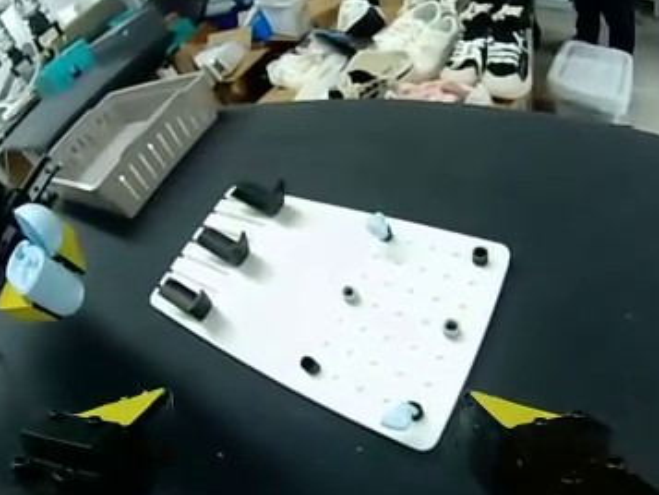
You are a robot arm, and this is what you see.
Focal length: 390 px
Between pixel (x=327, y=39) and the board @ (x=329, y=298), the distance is 35.7 in.
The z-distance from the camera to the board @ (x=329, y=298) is 11.8 in.
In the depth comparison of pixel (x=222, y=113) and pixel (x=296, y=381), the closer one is pixel (x=296, y=381).
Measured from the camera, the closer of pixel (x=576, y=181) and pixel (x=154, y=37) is pixel (x=576, y=181).
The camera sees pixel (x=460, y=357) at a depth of 9.4 in.
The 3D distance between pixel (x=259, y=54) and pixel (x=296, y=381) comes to 74.4 in.
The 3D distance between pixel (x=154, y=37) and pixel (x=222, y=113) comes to 41.3 in.
